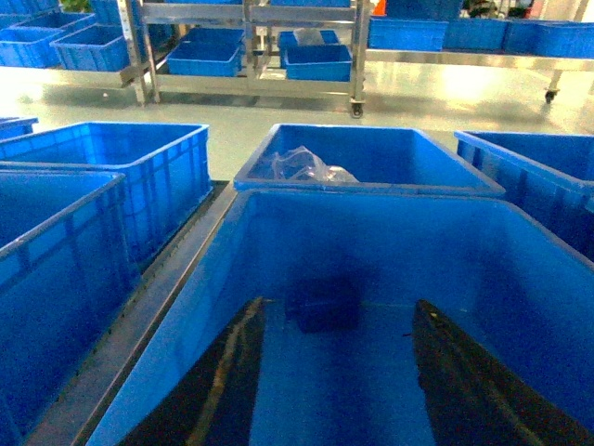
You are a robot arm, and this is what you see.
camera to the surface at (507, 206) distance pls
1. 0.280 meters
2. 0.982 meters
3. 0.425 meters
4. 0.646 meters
3
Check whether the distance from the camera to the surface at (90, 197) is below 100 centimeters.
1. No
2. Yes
2
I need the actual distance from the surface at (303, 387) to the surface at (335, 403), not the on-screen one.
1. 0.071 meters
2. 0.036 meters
2
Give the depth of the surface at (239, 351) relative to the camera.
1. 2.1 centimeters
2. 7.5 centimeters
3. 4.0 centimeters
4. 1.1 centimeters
2
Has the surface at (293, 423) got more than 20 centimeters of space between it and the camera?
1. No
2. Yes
2
